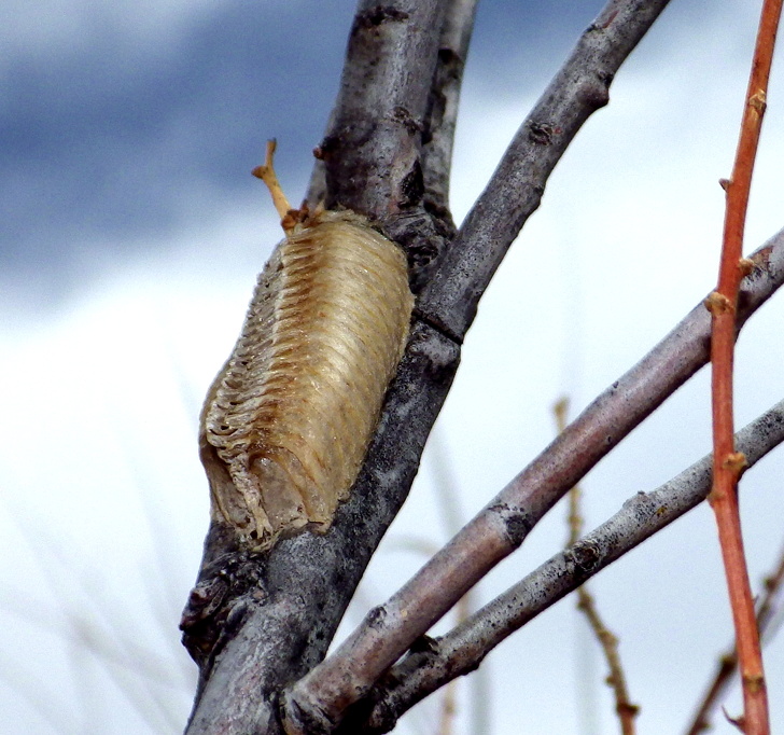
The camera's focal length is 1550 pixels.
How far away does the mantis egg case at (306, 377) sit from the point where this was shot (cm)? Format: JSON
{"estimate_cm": 12.8}
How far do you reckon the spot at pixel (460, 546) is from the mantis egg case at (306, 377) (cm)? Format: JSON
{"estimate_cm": 2.8}
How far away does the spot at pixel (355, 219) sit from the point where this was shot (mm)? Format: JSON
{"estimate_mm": 145}
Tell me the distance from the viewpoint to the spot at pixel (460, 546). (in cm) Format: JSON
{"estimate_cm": 10.6}
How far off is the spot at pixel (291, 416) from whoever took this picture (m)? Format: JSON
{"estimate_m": 0.127}
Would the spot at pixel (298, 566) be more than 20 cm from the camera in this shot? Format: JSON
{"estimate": false}
